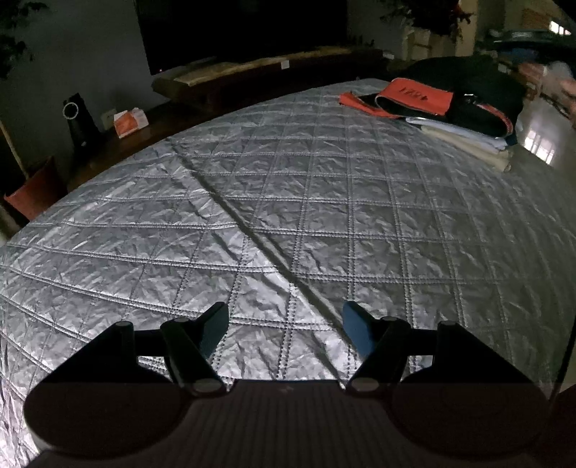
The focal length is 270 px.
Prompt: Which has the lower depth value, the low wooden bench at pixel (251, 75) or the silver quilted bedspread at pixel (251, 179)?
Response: the silver quilted bedspread

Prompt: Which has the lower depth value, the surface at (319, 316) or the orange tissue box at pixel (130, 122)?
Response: the surface at (319, 316)

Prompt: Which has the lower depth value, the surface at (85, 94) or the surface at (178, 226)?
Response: the surface at (178, 226)

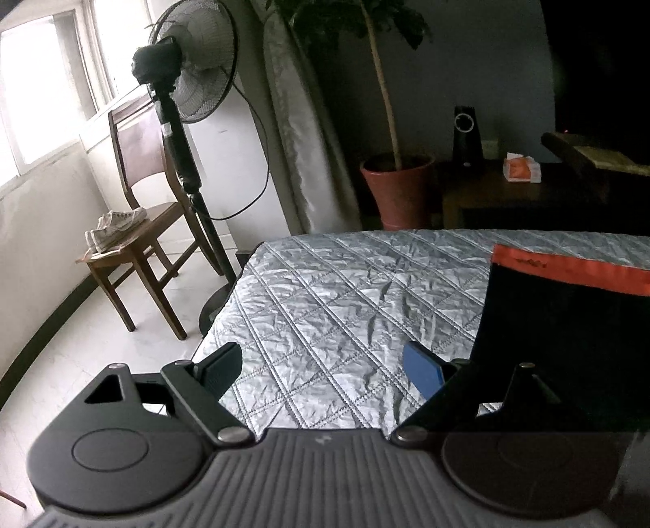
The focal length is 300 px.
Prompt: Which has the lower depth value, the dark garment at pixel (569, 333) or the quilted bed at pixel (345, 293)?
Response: the dark garment

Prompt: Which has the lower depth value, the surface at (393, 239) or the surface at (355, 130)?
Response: the surface at (393, 239)

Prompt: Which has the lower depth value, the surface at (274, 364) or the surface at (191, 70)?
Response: the surface at (274, 364)

